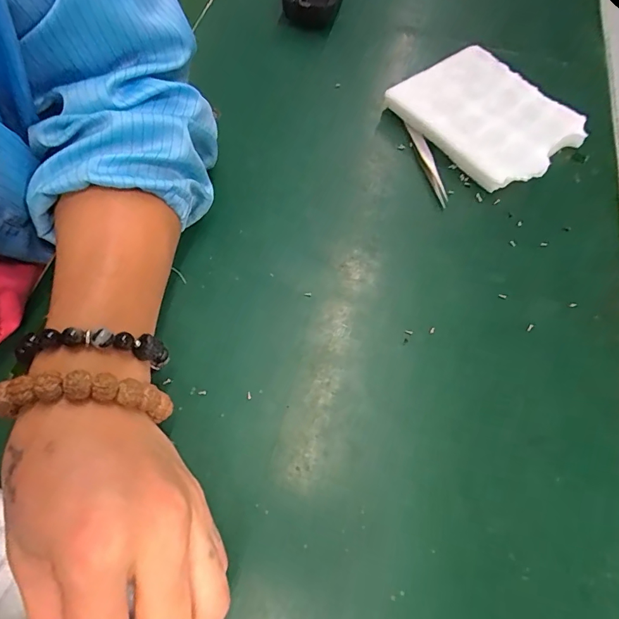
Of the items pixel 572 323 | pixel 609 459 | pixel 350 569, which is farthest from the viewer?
pixel 572 323

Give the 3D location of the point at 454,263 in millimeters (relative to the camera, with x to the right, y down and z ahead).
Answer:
(103, -33, 300)

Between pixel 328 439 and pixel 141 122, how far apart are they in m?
0.208

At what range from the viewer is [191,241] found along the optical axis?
11.75 inches

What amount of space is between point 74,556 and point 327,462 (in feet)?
0.433

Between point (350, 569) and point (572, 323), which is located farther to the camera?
point (572, 323)

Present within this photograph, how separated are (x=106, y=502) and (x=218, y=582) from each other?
2.51 inches

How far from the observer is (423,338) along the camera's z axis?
27.8cm

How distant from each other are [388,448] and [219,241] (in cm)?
17.9

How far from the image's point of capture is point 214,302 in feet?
0.933

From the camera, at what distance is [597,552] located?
22.6cm

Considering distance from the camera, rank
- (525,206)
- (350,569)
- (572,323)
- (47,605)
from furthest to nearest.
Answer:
(525,206) → (572,323) → (350,569) → (47,605)

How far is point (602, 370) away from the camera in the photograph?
27.1 cm

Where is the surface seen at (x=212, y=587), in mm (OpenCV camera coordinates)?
(-41, 118, 180)

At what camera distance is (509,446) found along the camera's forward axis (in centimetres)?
24.6

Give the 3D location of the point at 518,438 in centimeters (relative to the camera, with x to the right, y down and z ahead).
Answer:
(12.3, 7.5, 24.8)

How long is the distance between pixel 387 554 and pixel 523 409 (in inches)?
4.57

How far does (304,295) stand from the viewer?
0.942 feet

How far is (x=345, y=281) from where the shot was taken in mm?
289

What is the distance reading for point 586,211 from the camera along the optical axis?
12.58 inches

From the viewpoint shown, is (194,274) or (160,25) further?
(194,274)

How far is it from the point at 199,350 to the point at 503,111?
30.2 centimetres

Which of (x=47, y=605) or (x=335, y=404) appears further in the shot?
(x=335, y=404)
